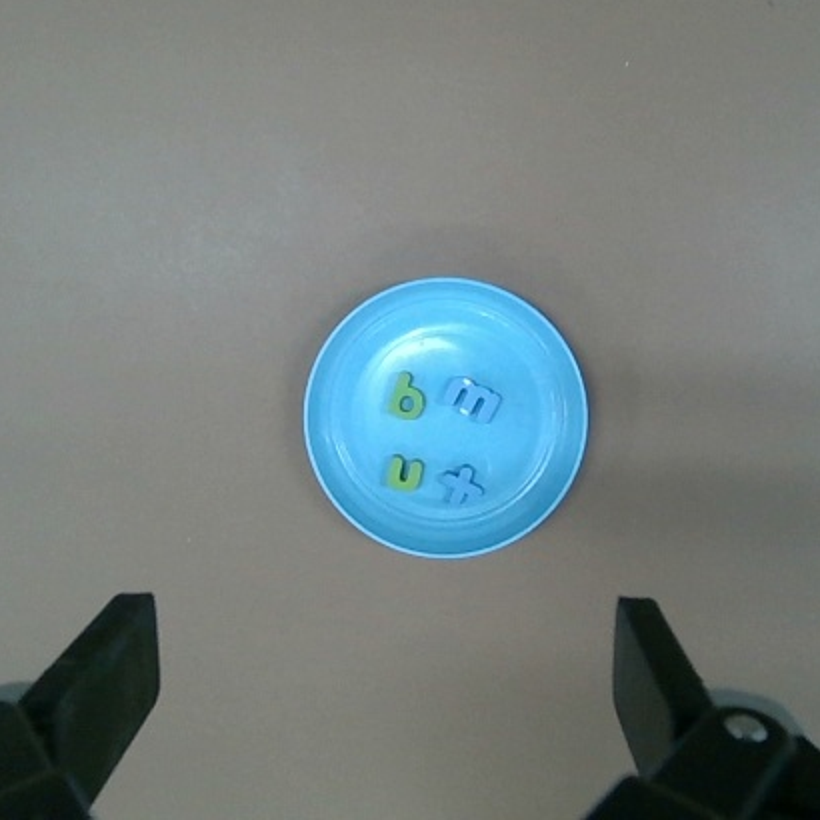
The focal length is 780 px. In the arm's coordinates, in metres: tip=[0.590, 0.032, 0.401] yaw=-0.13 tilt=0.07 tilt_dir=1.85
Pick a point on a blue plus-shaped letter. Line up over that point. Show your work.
Blue plus-shaped letter: pixel (465, 489)
Going straight down, the gripper lands at: (437, 420)
Offset right in the picture ≈ 0.020 m
Offset up in the picture ≈ -0.050 m
Picture right, in the arm's axes = (cos(yaw), sin(yaw)) = (cos(-0.13), sin(-0.13)) = (0.992, -0.130)
Picture up, in the arm's axes = (-sin(yaw), cos(yaw)) = (0.130, 0.992)
Move = offset right * picture right + offset up * picture up = 0.020 * (0.992, -0.130) + (-0.050) * (0.130, 0.992) = (0.013, -0.052) m
Target = tip + move = (0.590, 0.032) + (0.013, -0.052) = (0.603, -0.020) m
Length of the move = sqrt(0.013^2 + (-0.052)^2) = 0.054 m
Lined up to begin with (within 0.02 m)? 0.054 >= 0.02, so no
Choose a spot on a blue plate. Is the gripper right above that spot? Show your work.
Blue plate: pixel (443, 401)
Going straight down, the gripper lands at: (437, 420)
Offset right in the picture ≈ 0.004 m
Offset up in the picture ≈ 0.015 m
Picture right, in the arm's axes = (cos(yaw), sin(yaw)) = (cos(-0.13), sin(-0.13)) = (0.992, -0.130)
Picture up, in the arm's axes = (-sin(yaw), cos(yaw)) = (0.130, 0.992)
Move = offset right * picture right + offset up * picture up = 0.004 * (0.992, -0.130) + 0.015 * (0.130, 0.992) = (0.006, 0.014) m
Target = tip + move = (0.590, 0.032) + (0.006, 0.014) = (0.596, 0.046) m
Length of the move = sqrt(0.006^2 + 0.014^2) = 0.015 m
Lined up (within 0.02 m)? 0.015 < 0.02, so yes
